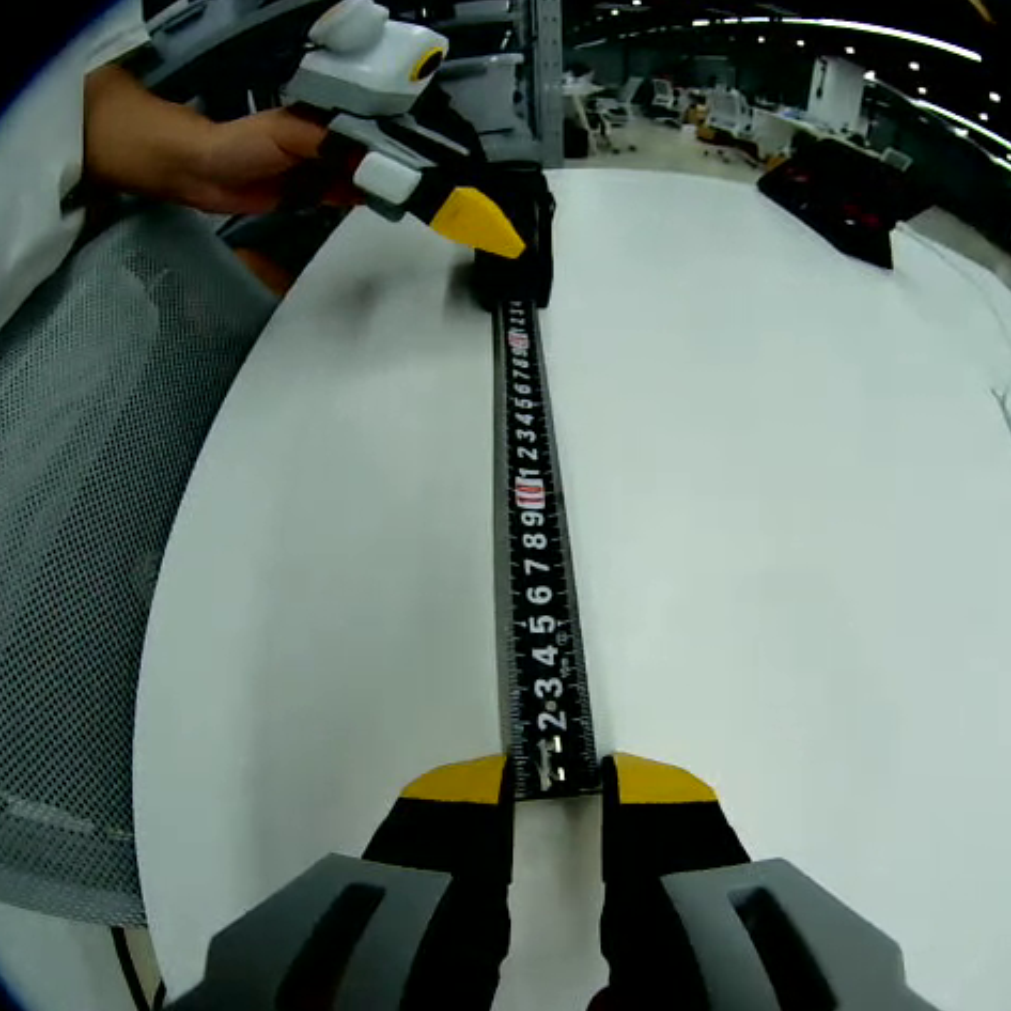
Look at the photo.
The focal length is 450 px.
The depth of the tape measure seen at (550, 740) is 11.1 centimeters.
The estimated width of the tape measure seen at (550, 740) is 2.5 centimeters.
